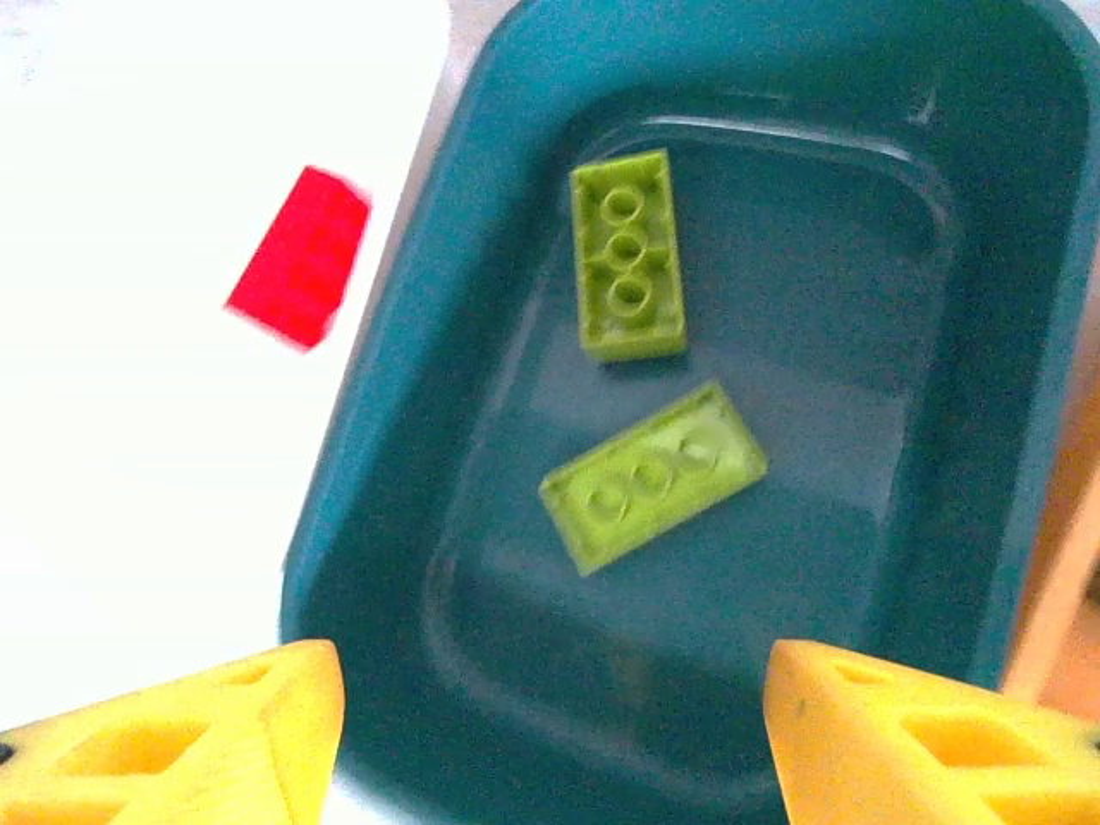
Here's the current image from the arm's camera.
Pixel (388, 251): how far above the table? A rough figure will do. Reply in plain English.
Its height is 60 millimetres.
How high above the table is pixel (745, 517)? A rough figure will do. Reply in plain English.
It's 0 millimetres up.
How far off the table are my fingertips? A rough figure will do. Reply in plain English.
The tips are 124 millimetres up.
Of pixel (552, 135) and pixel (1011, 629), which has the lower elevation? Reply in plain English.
Pixel (552, 135) is lower.
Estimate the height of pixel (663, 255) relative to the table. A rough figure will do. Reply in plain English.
It's 15 millimetres up.
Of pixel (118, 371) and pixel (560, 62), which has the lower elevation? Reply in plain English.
Pixel (118, 371) is lower.
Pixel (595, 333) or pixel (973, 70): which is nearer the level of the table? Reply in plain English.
It's pixel (595, 333).
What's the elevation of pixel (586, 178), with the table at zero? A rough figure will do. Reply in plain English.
Its height is 19 millimetres.
